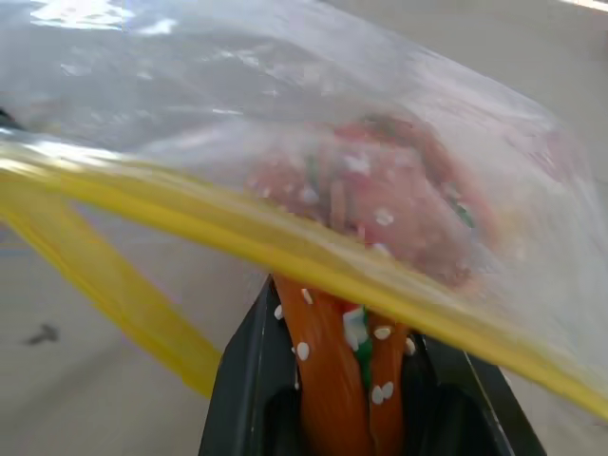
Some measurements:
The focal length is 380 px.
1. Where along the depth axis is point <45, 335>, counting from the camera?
134mm.
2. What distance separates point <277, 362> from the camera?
60mm.
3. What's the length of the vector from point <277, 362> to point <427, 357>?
25mm.
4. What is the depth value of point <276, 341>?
64mm.
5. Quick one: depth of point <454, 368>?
61mm.
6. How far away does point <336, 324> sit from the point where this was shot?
64mm.
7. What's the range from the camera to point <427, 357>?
61mm.
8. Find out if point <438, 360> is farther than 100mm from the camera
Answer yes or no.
No.
